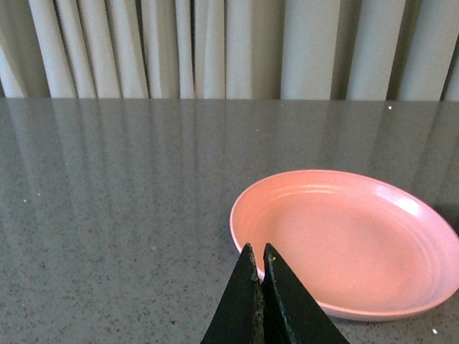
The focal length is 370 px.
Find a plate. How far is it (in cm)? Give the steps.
Pixel: (373, 253)
Edge pixels: (248, 188), (449, 297)
Size in the image = √((449 - 248)² + (297 - 188)²) = 229 px
True size ≈ 19.1 cm
Depth = focal length · true size / size in the image = 370 · 19.1 / 229 = 30.9 cm
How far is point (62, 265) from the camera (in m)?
0.322
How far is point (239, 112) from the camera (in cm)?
66.4
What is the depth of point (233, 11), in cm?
63.0
